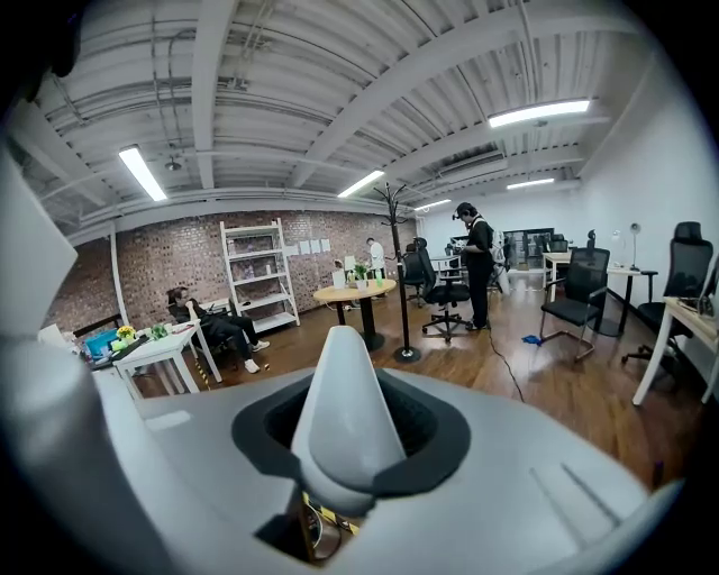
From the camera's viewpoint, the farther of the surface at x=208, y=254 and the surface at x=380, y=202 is the surface at x=380, y=202.
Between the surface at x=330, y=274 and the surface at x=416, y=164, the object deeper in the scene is the surface at x=330, y=274.
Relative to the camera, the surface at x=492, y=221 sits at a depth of 4.12 metres.
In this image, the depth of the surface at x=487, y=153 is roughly 2.29 metres.
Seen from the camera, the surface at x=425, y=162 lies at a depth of 2.64 metres.
